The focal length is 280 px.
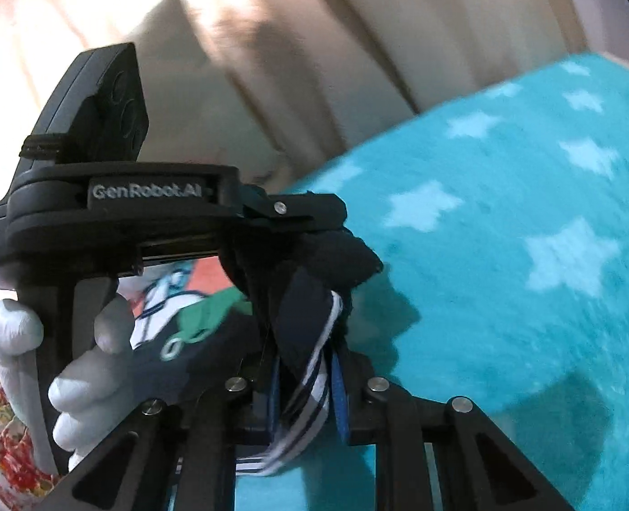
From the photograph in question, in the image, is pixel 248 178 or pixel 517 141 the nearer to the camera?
pixel 517 141

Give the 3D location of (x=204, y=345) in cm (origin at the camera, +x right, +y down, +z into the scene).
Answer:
(-9.1, 7.5, 21.1)

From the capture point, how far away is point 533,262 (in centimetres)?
11.6

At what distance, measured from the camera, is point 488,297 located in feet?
0.406

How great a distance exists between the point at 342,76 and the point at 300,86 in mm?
53

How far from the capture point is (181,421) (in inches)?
2.38

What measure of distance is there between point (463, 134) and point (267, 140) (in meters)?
0.218

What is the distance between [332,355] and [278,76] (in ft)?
0.981

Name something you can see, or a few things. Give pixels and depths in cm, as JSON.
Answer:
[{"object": "pillow", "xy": [172, 51], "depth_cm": 17.7}, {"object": "pants", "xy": [308, 322], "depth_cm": 9.6}, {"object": "teal star blanket", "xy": [511, 263], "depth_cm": 12.6}]

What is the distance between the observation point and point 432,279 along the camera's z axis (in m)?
0.155

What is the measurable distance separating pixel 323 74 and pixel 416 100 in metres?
0.116

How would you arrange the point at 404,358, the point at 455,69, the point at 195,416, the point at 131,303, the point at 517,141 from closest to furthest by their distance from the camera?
the point at 195,416
the point at 404,358
the point at 517,141
the point at 455,69
the point at 131,303

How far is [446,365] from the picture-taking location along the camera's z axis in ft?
0.380

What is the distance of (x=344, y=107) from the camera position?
292 millimetres

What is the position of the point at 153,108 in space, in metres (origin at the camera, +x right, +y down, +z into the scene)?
(-0.155, -0.143, 0.209)

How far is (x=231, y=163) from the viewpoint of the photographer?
0.294m

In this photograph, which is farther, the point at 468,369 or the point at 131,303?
the point at 131,303

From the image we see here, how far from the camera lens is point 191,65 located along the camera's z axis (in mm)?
198
